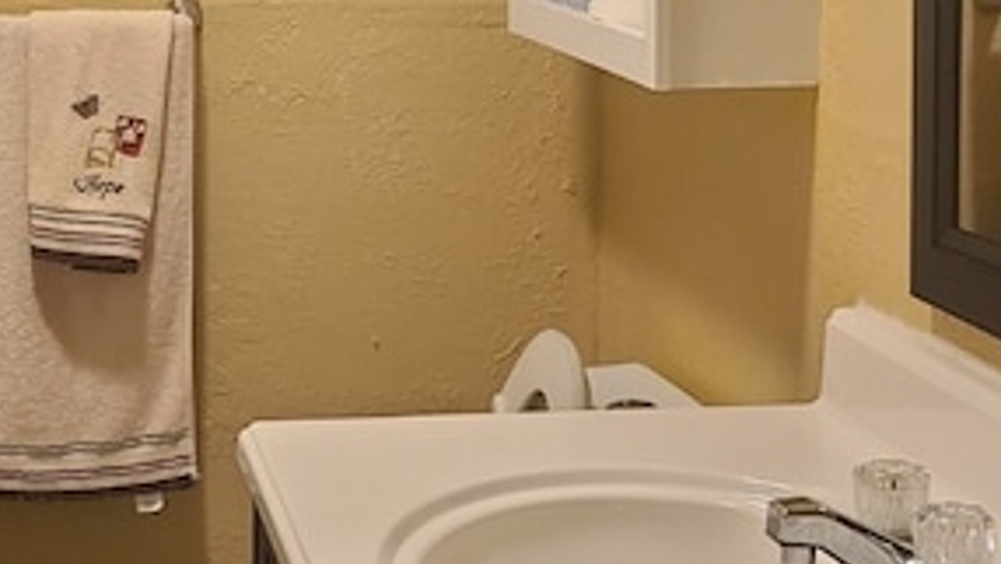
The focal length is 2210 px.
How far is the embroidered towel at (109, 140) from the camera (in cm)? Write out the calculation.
Endpoints: (109, 11), (106, 270)
Physical size ~ 31.1 cm
Size in pixels = sqrt((109 - 106)**2 + (270 - 11)**2) = 259 px
Depth = focal length * physical size / size in pixels = 2210 * 31.1 / 259 = 265.4 cm
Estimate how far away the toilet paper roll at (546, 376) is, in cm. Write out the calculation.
Endpoints: (491, 399), (589, 398)
Physical size ~ 11.4 cm
Size in pixels = sqrt((589 - 491)**2 + (399 - 398)**2) = 98 px
Depth = focal length * physical size / size in pixels = 2210 * 11.4 / 98 = 257.1 cm
